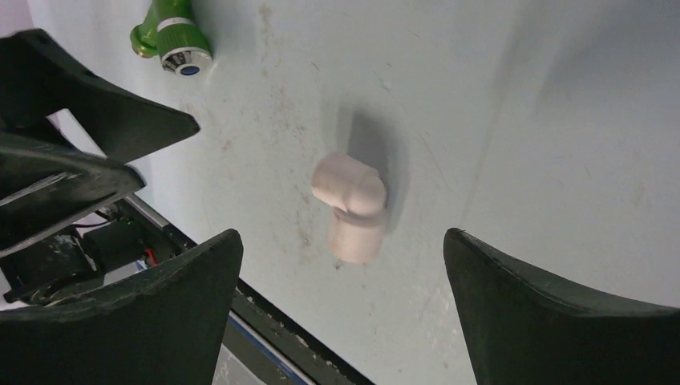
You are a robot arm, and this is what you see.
Prompt: Starting from the centre of the picture, which direction leads toward the green faucet, left or right?
Options: right | left
Response: left

Prompt: Someone named the side of the green faucet that the stubby white elbow fitting is on and got it wrong. Which side did they name, left or right?
Options: left | right
Response: left

